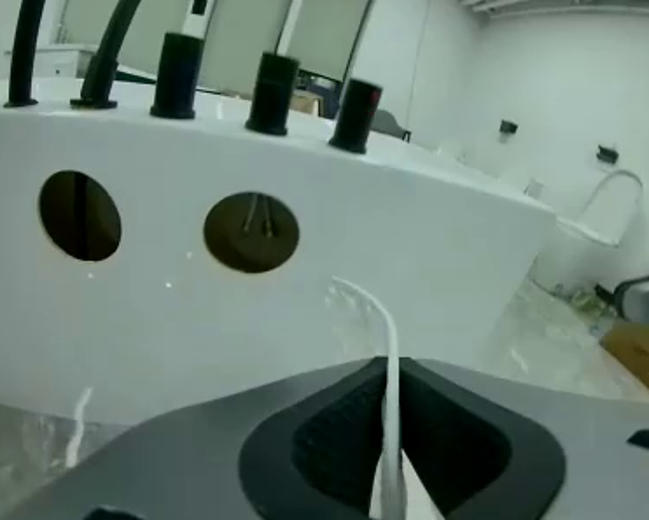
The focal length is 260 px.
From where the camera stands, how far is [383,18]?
2.21m

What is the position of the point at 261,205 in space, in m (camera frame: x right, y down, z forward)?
(-0.071, -0.059, 0.295)

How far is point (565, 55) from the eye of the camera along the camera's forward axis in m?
1.35

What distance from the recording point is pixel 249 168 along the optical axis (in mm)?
265

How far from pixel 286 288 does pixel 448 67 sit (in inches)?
144.27

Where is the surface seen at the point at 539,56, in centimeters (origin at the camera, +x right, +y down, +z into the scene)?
(208.6, -205.4, 161.4)

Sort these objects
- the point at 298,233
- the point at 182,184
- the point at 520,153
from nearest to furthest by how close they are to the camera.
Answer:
the point at 182,184 < the point at 298,233 < the point at 520,153

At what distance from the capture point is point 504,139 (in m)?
2.19

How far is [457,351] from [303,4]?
11.147 ft

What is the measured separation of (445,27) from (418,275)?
11.923 feet

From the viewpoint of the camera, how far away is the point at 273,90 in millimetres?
242

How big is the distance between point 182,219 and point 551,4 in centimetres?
357.0

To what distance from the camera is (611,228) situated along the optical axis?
1.18m

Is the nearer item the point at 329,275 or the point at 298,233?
the point at 298,233

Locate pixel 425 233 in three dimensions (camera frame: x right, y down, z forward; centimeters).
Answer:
(14.9, -3.7, 36.8)

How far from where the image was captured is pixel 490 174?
7.894ft

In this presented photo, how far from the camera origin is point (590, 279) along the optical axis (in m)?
1.24

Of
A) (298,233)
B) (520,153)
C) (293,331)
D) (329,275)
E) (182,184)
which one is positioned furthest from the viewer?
(520,153)

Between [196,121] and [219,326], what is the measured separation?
0.26 metres

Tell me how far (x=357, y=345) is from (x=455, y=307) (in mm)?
215

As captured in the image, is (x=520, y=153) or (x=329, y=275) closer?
(x=329, y=275)

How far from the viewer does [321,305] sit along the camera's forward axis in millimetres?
396

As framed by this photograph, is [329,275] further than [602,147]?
No
